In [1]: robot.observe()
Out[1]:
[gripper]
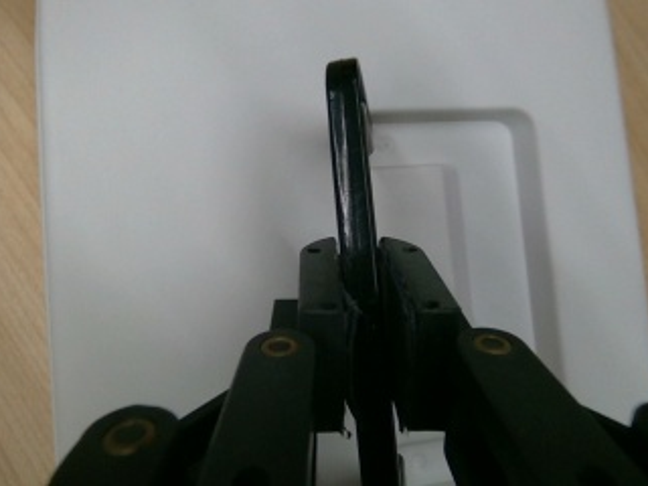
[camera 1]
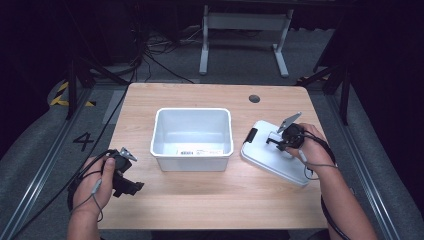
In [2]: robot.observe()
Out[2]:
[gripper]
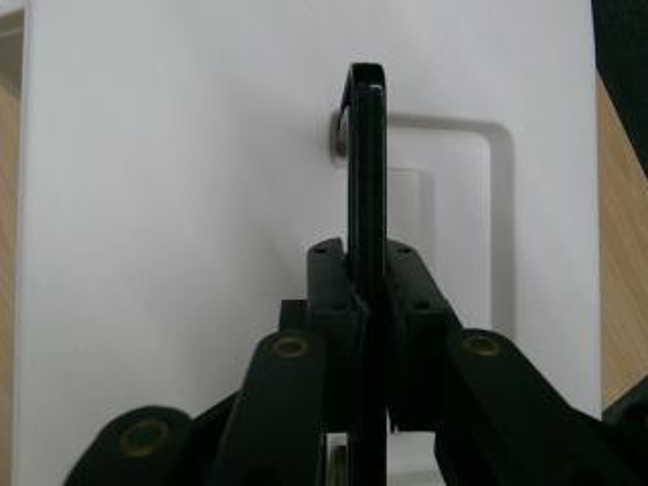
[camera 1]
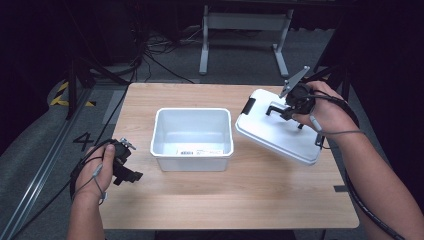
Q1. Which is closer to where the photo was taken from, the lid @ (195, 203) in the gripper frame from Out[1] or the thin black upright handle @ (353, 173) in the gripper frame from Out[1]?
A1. the thin black upright handle

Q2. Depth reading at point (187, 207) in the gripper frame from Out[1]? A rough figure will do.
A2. 14cm

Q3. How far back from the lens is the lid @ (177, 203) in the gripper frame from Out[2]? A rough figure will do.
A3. 14cm

